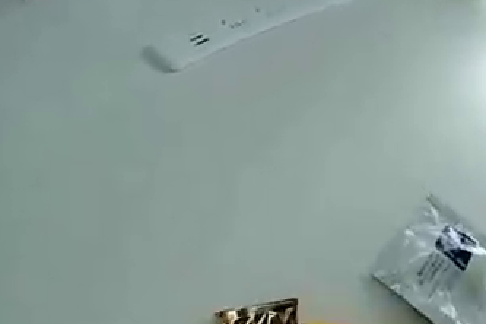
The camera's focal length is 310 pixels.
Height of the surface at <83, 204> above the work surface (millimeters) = 0
